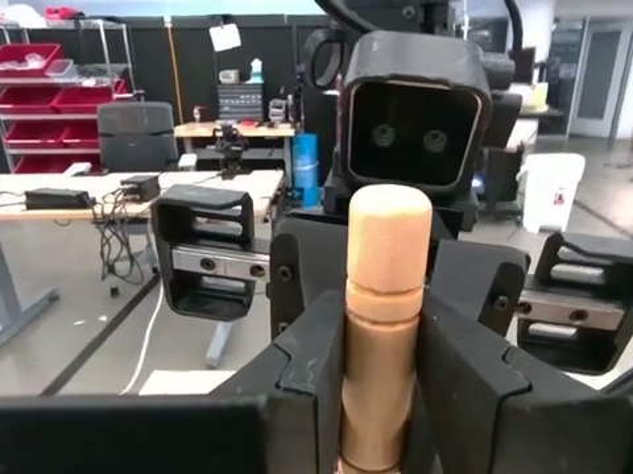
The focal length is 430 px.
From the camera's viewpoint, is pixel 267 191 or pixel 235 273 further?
pixel 267 191

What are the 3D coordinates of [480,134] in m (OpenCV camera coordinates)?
(0.056, -0.035, 0.143)

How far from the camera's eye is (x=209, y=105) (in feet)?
14.746

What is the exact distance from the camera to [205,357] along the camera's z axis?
2.123 meters

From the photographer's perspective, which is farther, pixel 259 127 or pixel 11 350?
pixel 259 127

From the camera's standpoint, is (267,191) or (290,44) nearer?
(267,191)

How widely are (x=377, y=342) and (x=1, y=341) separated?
2802mm

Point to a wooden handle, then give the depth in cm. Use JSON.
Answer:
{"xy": [389, 316], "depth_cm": 8.8}

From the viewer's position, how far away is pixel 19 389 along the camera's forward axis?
6.451 ft

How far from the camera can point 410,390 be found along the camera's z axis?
0.098 meters

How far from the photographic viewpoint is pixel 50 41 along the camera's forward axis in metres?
4.258

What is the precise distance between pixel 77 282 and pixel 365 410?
10.597ft

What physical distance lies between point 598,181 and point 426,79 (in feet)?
18.860

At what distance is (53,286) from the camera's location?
2864mm

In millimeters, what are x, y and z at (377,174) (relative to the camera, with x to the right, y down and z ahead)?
(23, -23, 159)

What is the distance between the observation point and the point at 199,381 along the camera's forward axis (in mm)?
692

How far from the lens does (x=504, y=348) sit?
0.071 m

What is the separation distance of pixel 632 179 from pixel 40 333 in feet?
19.229
